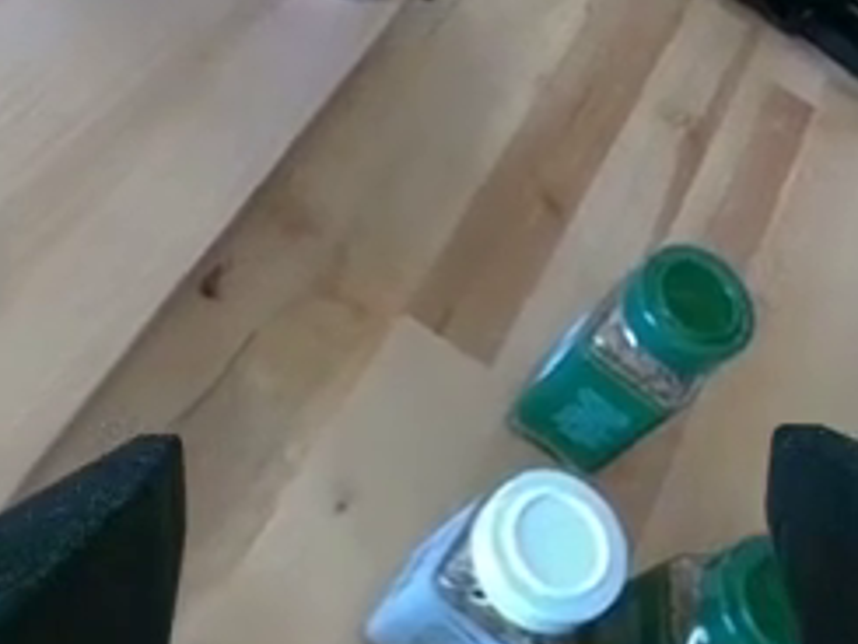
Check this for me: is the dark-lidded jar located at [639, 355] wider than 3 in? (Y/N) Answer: N
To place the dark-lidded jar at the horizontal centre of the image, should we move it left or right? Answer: Left
